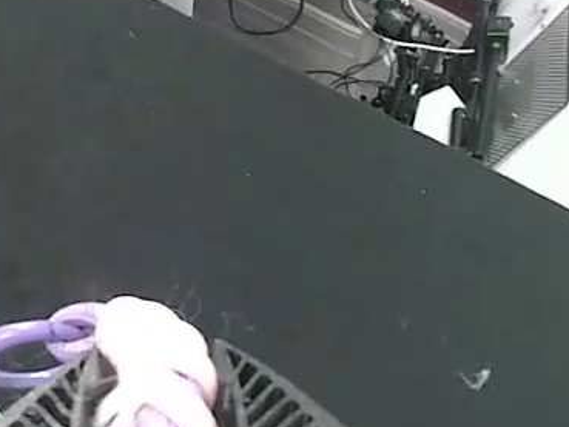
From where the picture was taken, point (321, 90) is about 50.0 centimetres away.
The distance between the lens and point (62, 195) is 39.4 centimetres.
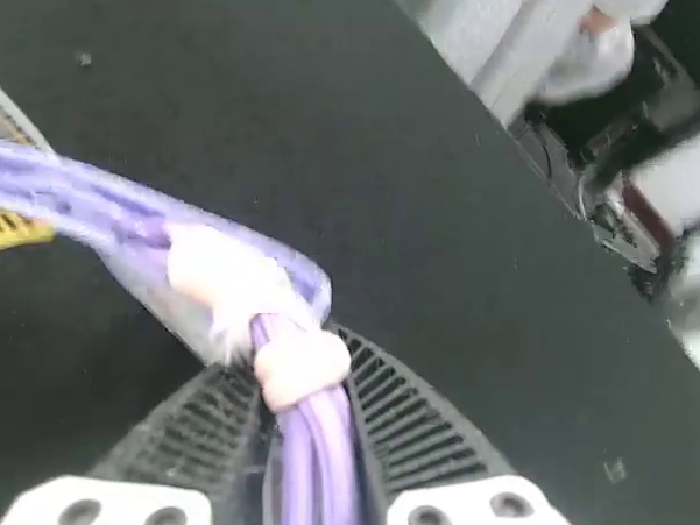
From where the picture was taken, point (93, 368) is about 30.0 centimetres away.
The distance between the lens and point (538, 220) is 49.0 centimetres.
